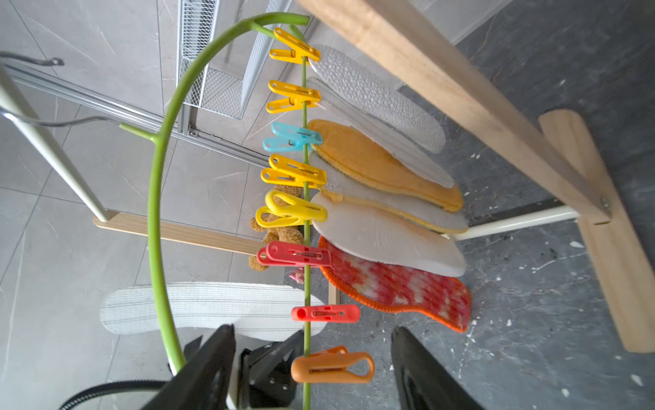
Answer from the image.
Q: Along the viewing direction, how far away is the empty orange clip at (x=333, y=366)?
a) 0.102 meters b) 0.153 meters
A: b
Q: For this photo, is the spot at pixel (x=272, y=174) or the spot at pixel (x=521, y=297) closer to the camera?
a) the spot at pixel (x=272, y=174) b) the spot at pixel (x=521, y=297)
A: a
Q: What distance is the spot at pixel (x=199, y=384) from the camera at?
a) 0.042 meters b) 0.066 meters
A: b
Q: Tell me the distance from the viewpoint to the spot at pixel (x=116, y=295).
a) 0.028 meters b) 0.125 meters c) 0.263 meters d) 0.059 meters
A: c
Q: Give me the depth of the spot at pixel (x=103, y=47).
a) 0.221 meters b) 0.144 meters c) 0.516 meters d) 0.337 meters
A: c
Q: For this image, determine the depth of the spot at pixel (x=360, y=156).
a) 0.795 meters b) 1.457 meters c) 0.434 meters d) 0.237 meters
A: d
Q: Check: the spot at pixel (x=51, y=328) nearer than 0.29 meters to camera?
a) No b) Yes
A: a
